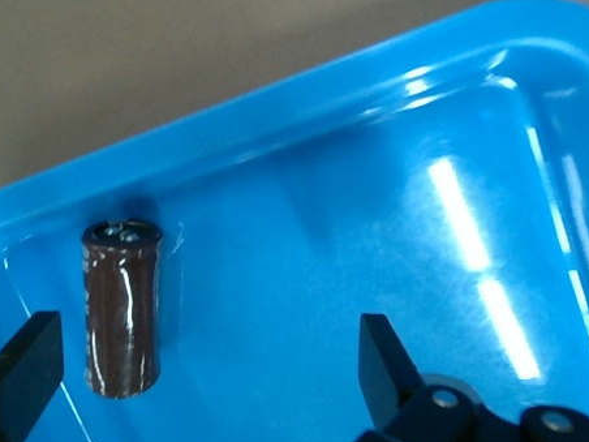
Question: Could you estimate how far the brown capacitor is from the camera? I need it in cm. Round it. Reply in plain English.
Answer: The estimated depth of the brown capacitor from the camera is 18 centimetres.

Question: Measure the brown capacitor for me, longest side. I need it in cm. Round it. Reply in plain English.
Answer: The longest measurement of the brown capacitor is around 7 centimetres.

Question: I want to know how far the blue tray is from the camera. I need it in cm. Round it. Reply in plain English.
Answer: The z-distance from the camera to the blue tray is 16 centimetres.

